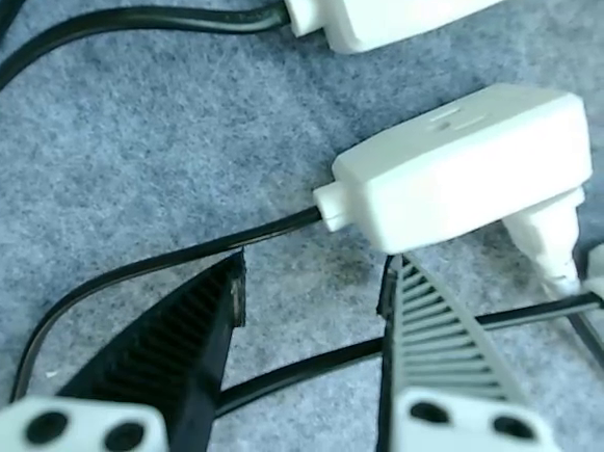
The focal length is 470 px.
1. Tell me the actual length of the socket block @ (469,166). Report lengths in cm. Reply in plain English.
Physically, the socket block @ (469,166) is about 5.6 centimeters in length.
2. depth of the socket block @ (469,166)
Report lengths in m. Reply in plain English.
From the viewpoint of this photo, the socket block @ (469,166) is 0.095 meters away.
